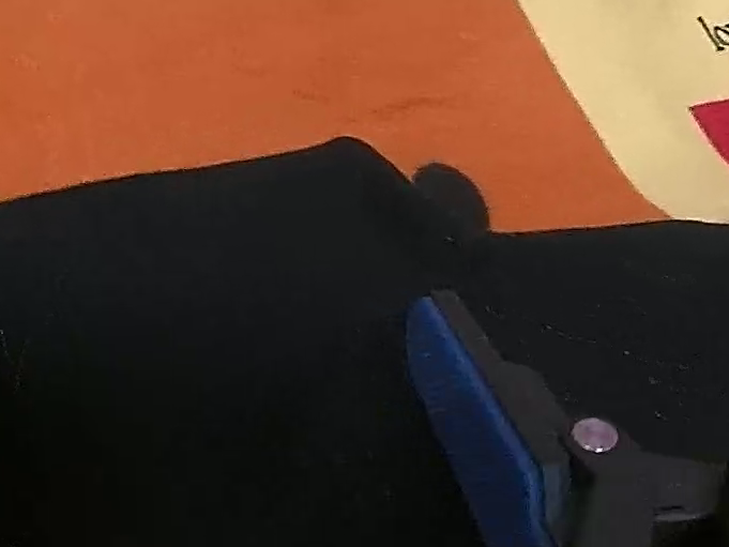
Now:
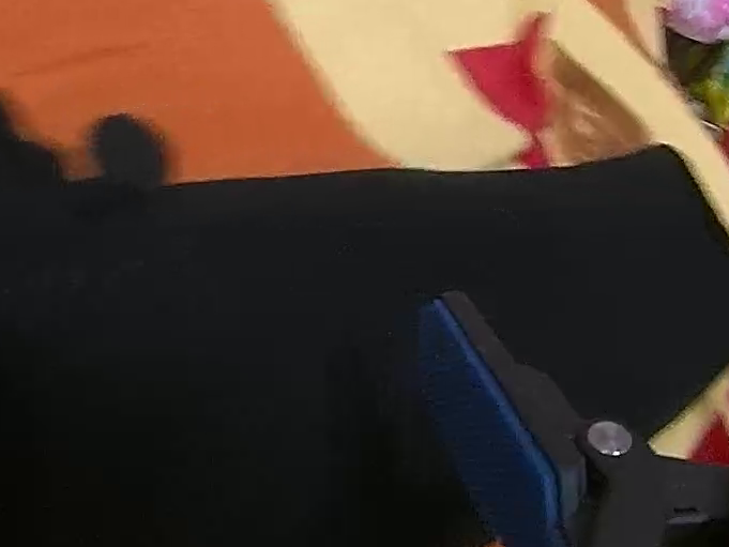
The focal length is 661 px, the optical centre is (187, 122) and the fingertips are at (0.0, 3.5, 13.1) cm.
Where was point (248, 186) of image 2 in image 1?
[554, 238]
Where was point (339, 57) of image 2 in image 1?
[604, 111]
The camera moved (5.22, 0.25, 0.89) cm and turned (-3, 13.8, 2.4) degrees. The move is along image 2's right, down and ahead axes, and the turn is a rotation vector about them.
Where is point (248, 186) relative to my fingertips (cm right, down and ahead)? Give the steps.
Same point in image 1: (554, 238)
Lens distortion: too large to triangulate
Depth by eye: about 16.9 cm
Right of the camera = (x - centre x) * depth / focal length = (248 - 187) * 16.9 / 661 = 1.6 cm
Down from the camera = (y - centre y) * depth / focal length = (186 - 122) * 16.9 / 661 = 1.6 cm
Offset = (right, down, depth) - fingertips = (1.6, 1.6, 16.9) - (0.0, 3.5, 13.1) = (1.6, -1.9, 3.8) cm
Would the fingertips close on that exact spot? no
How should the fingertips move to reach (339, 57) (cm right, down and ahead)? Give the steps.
Same point in image 1: (604, 111)
Lens distortion: too large to triangulate
Depth by eye: about 26.3 cm
Right of the camera: about 6.2 cm
Down from the camera: about -2.6 cm
Offset = (right, down, depth) - fingertips = (6.2, -2.6, 26.3) - (0.0, 3.5, 13.1) = (6.2, -6.1, 13.2) cm
Would the fingertips close on that exact spot? no
